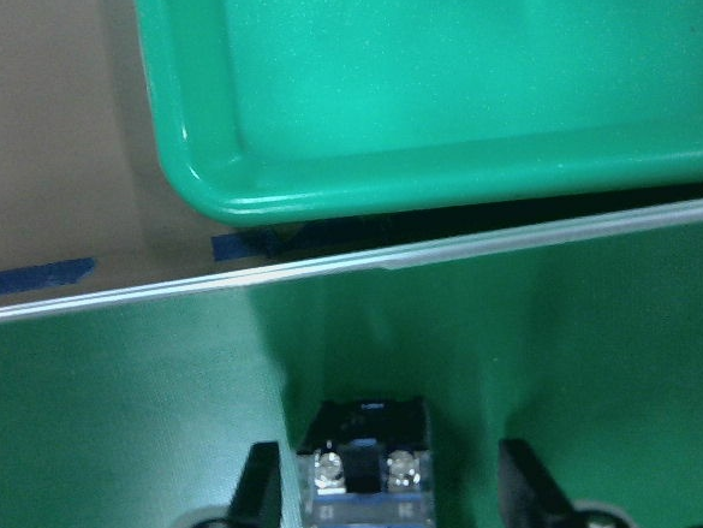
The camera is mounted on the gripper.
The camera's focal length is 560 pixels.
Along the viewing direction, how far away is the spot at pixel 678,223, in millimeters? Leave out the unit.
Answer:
135
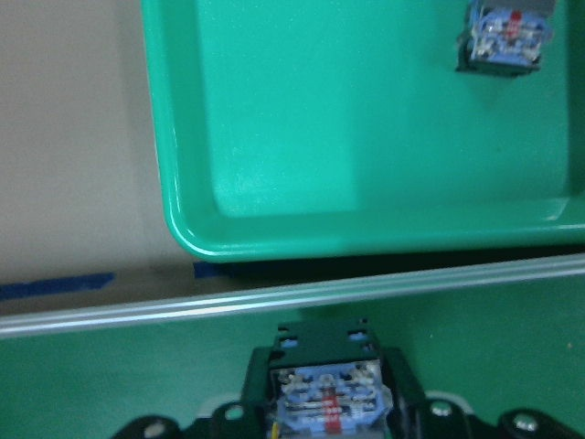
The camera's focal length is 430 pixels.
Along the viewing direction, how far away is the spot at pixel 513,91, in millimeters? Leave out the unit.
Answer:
227
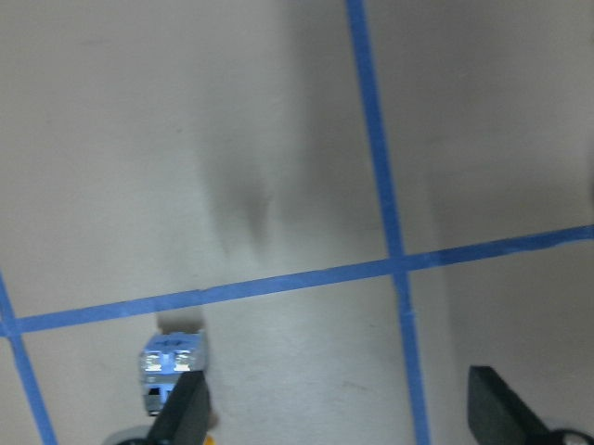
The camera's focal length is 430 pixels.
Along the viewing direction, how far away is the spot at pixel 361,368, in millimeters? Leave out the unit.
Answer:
272
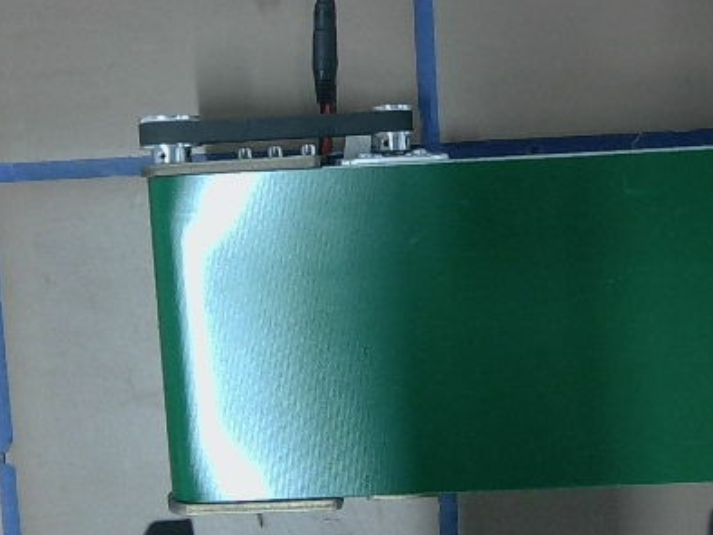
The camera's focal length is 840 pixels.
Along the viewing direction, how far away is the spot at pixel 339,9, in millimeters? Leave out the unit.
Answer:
424
